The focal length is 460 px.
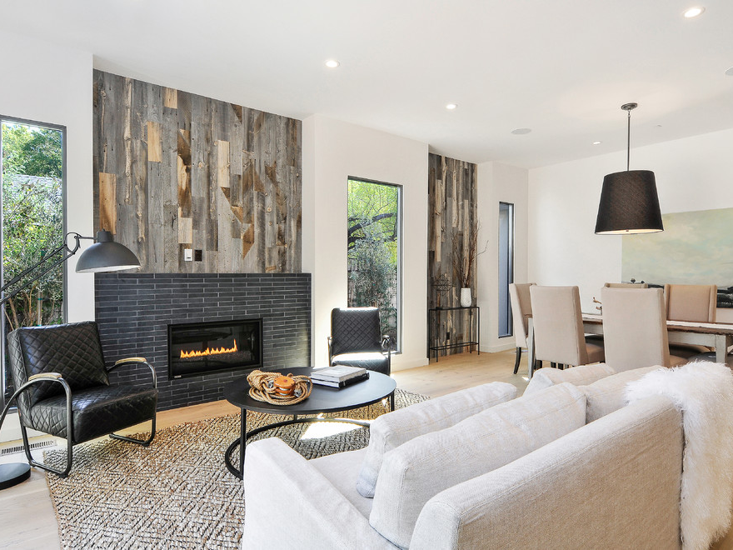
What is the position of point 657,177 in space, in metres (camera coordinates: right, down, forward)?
(3.57, -1.20, 5.54)

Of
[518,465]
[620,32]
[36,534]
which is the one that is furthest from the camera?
[620,32]

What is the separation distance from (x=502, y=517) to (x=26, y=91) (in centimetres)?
393

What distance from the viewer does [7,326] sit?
324 centimetres

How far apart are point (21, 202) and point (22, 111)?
0.62 m

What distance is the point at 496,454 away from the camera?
1.16 meters

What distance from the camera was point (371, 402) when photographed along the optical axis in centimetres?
264

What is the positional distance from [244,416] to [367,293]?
2.83 metres

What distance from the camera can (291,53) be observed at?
341 centimetres

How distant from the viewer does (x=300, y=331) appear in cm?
473

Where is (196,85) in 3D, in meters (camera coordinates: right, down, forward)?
(-1.46, -1.63, 4.03)

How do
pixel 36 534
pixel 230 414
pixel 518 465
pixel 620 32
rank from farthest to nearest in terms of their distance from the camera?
1. pixel 230 414
2. pixel 620 32
3. pixel 36 534
4. pixel 518 465

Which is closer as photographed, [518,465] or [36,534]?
[518,465]

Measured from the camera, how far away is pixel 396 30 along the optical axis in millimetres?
3052

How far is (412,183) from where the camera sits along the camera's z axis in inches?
218

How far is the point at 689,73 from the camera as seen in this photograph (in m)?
3.56

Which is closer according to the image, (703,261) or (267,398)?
(267,398)

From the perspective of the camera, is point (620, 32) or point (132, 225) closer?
point (620, 32)

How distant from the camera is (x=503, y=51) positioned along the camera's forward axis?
3.30 metres

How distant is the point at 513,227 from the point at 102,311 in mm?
5444

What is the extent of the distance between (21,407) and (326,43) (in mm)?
3032

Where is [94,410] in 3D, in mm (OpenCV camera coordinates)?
(-1548, 772, 2687)

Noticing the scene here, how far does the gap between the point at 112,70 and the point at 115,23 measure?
808 millimetres
